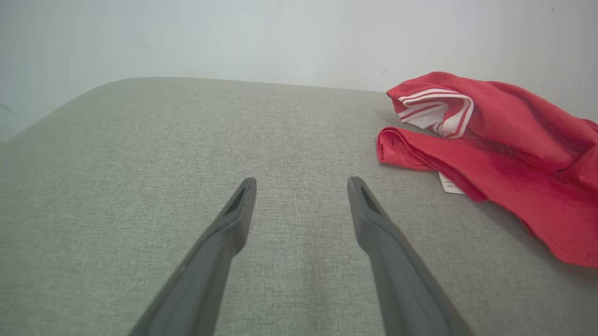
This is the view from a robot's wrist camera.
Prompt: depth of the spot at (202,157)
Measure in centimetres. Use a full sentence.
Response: The distance between the lens and the spot at (202,157) is 22.6 centimetres.

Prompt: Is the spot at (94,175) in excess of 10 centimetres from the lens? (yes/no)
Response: yes

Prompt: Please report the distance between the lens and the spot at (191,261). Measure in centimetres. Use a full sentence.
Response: The estimated depth of the spot at (191,261) from the camera is 6.6 centimetres.

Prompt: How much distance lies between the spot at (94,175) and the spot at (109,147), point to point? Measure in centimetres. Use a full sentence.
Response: A straight line from the spot at (94,175) to the spot at (109,147) would be 4.3 centimetres long.

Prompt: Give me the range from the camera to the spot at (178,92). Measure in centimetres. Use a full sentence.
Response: Along the camera's viewing axis, the spot at (178,92) is 34.7 centimetres out.

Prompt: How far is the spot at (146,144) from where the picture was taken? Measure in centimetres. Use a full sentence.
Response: Looking through the camera, the spot at (146,144) is about 23.5 centimetres away.

